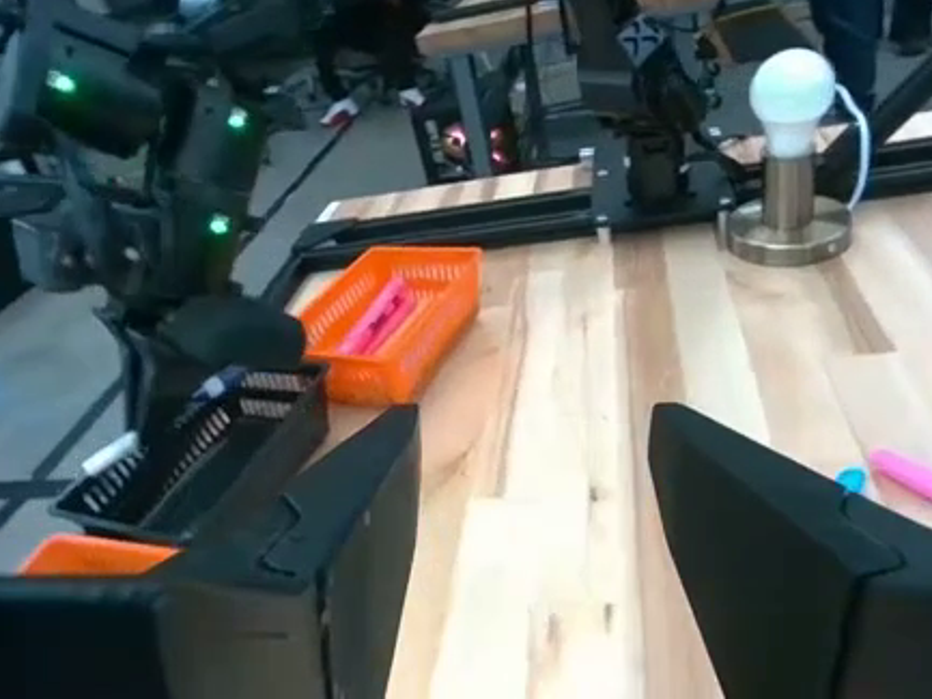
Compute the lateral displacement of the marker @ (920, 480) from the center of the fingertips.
right by 8.2 in
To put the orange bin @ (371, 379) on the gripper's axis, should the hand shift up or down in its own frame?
down
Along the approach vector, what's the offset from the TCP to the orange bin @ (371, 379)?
13.6 in
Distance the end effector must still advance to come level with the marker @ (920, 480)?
7.9 in
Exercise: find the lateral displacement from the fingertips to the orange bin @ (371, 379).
left by 3.4 in
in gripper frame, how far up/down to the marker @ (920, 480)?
down by 5.4 in
